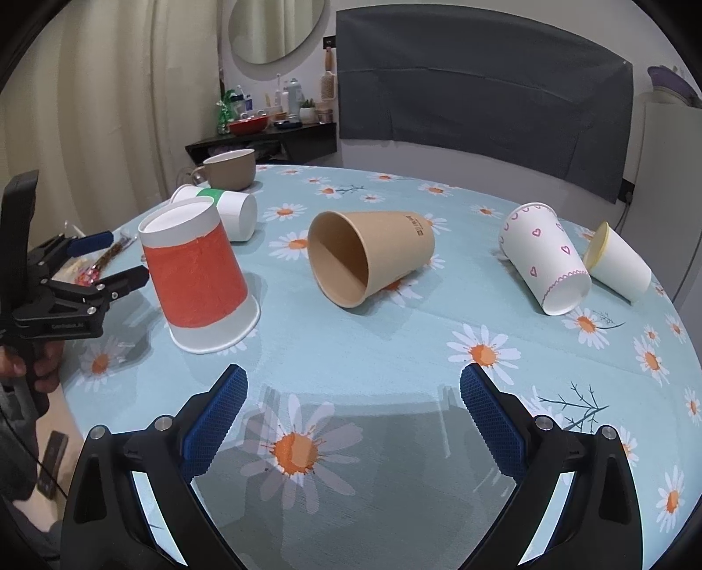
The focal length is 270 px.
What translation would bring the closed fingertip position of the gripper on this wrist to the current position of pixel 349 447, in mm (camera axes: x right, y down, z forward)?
(-2, 44, -6)

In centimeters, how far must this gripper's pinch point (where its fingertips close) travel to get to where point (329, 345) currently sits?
5.1

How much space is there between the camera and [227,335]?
0.562ft

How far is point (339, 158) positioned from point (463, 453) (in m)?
1.171

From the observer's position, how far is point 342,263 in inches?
9.06

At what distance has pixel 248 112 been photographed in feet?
3.288

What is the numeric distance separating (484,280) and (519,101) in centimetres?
86.5

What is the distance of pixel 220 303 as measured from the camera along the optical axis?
15.9cm

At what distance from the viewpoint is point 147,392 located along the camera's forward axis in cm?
13.7

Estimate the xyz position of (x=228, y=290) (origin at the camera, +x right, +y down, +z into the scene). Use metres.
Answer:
(-0.079, -0.001, 0.162)

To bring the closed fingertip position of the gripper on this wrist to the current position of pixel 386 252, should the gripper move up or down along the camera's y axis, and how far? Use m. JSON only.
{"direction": "up", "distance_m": 0.063}

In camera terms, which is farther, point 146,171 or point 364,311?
point 146,171

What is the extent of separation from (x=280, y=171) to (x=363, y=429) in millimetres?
557

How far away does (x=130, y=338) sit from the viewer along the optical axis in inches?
6.82

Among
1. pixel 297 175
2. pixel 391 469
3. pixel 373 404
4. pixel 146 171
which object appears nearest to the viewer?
pixel 391 469

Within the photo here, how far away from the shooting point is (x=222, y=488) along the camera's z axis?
99 millimetres

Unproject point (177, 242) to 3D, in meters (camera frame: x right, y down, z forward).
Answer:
(-0.096, -0.028, 0.126)

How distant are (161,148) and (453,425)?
135.4 cm

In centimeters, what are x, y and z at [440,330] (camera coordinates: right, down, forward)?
(6.5, 2.8, 18.6)

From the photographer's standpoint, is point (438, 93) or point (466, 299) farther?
point (438, 93)

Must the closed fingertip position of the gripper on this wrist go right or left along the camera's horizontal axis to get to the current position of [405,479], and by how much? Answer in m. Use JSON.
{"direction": "right", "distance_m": 0.026}

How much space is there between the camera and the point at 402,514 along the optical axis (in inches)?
3.67

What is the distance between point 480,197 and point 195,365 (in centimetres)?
48.9

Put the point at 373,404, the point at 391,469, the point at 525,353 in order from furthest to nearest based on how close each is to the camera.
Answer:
the point at 525,353 → the point at 373,404 → the point at 391,469

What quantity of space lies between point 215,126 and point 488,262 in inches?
56.34

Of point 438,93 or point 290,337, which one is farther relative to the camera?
point 438,93

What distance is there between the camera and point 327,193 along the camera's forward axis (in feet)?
1.350
